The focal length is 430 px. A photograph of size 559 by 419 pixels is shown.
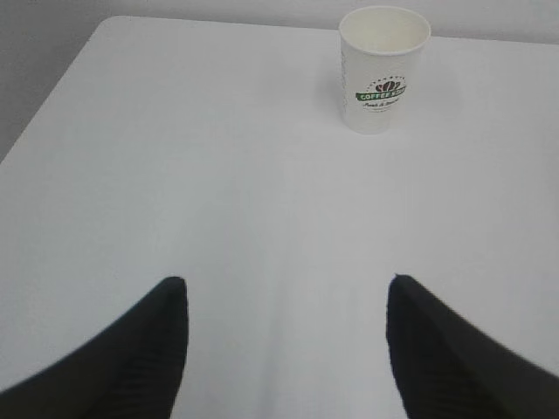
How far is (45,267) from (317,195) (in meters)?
0.263

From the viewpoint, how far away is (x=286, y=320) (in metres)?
0.359

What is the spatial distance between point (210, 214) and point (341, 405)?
0.684 ft

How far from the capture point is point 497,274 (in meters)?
0.386

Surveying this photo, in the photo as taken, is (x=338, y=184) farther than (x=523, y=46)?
No

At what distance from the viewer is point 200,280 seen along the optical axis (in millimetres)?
382

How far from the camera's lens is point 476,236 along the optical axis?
411mm

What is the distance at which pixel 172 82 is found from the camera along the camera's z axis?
55.9cm

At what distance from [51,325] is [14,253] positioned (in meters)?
0.089

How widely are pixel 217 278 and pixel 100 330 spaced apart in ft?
0.338

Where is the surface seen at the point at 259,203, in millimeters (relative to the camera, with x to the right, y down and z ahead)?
(-20, 9, 436)

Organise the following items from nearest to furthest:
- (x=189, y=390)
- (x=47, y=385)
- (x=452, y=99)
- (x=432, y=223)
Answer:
1. (x=47, y=385)
2. (x=189, y=390)
3. (x=432, y=223)
4. (x=452, y=99)

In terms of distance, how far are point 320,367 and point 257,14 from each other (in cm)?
52.8

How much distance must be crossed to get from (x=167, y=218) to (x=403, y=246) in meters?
0.230

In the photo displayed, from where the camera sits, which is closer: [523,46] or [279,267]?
[279,267]

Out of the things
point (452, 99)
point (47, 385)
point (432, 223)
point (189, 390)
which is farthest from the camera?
point (452, 99)

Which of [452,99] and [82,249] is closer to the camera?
[82,249]

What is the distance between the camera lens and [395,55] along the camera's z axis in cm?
40.1

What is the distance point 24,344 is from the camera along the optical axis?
0.348 m

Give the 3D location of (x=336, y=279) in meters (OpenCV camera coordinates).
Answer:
(0.051, 0.075, 0.383)

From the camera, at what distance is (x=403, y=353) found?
0.101 m

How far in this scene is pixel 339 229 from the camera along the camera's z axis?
0.417m

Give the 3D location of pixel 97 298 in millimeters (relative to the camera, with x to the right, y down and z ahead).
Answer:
(-156, 89, 372)
